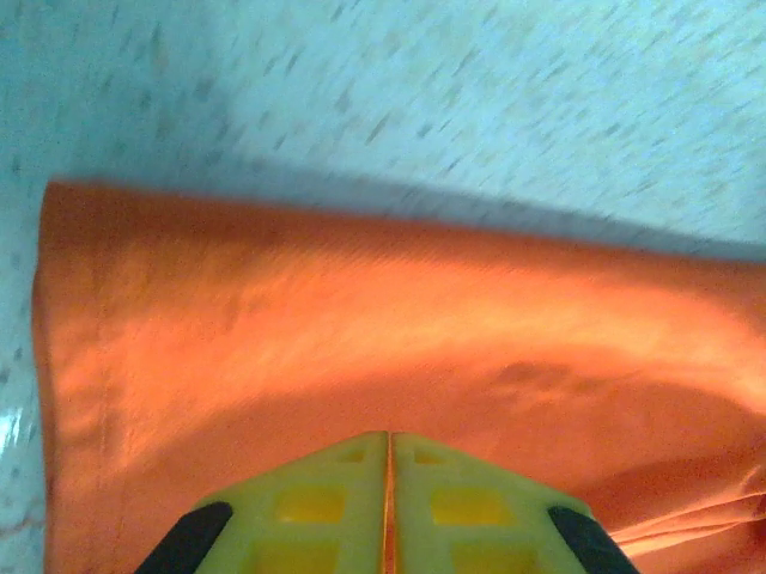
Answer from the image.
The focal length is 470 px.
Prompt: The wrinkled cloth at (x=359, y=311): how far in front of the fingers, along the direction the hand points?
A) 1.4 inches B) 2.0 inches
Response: B) 2.0 inches

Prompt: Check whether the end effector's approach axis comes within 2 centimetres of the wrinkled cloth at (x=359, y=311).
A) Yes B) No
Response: A) Yes

